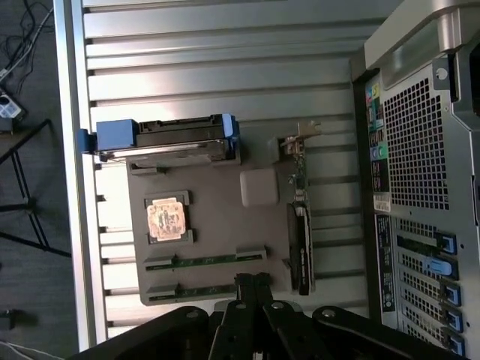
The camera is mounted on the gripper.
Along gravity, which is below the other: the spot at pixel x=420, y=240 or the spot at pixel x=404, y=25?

The spot at pixel x=420, y=240.

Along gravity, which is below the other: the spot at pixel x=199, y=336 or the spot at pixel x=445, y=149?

The spot at pixel x=445, y=149.

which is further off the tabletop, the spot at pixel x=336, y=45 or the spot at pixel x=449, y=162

The spot at pixel x=449, y=162.

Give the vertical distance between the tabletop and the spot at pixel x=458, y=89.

6.1 inches.

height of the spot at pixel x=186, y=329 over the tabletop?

11.0 inches.

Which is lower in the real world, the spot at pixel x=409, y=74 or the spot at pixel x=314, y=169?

The spot at pixel x=314, y=169.

